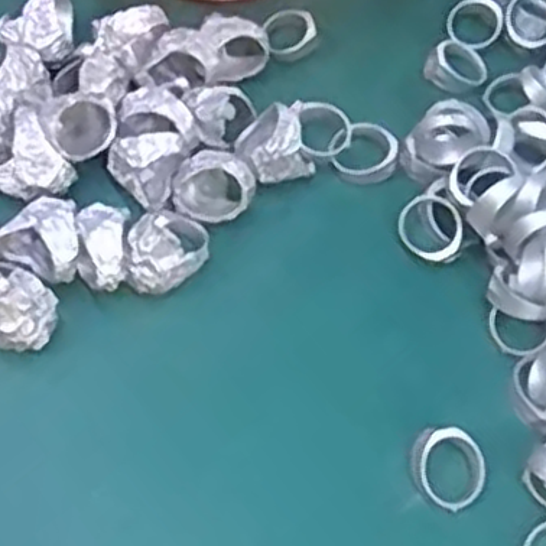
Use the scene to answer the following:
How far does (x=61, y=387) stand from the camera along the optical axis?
327 millimetres

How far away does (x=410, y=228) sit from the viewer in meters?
0.36

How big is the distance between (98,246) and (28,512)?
0.09 meters

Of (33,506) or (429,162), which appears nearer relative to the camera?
(33,506)

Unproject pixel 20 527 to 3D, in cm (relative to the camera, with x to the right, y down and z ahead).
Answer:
(-8.0, 8.0, 30.8)

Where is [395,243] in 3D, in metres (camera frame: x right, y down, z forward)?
(0.047, -0.012, 0.361)

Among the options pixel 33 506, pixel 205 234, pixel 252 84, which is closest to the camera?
pixel 33 506

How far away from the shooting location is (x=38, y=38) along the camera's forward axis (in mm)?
358

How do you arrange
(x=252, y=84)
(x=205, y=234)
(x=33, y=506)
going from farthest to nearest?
(x=252, y=84) → (x=205, y=234) → (x=33, y=506)

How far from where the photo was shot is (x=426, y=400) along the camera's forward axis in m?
0.34

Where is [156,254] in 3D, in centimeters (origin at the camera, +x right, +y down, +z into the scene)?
(-4.0, -0.6, 32.4)

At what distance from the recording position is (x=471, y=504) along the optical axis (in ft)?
1.06

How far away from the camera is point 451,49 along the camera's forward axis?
1.309ft

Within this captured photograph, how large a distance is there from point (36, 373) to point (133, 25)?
0.14 metres

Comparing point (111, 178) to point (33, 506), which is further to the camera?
point (111, 178)

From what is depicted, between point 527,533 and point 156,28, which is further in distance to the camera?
point 156,28

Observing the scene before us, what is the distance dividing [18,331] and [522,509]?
0.18m

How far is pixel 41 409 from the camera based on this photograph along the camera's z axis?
12.75 inches

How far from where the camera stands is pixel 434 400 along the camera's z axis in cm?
33.8

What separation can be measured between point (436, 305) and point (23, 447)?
0.504 ft

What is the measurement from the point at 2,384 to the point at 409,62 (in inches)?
8.48

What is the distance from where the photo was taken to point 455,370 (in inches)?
13.51

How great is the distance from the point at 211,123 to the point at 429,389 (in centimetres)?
12.4
